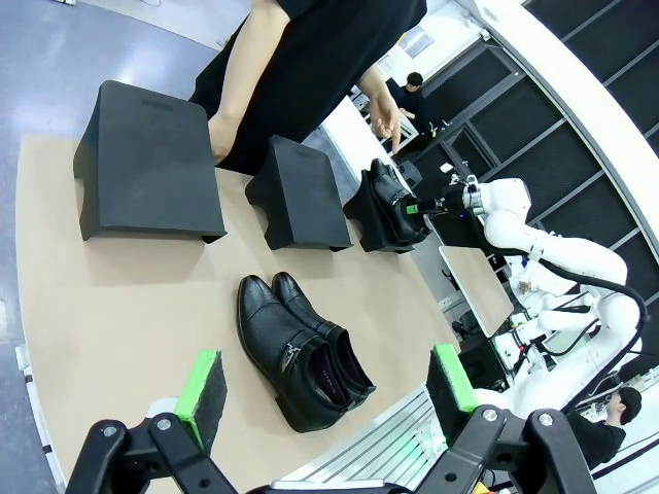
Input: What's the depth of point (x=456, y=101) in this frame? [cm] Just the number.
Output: 456.9
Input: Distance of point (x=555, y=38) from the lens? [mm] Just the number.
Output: 3441
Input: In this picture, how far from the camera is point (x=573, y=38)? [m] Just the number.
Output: 3.292
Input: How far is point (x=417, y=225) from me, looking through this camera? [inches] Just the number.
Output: 41.5
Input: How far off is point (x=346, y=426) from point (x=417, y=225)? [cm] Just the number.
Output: 62.7
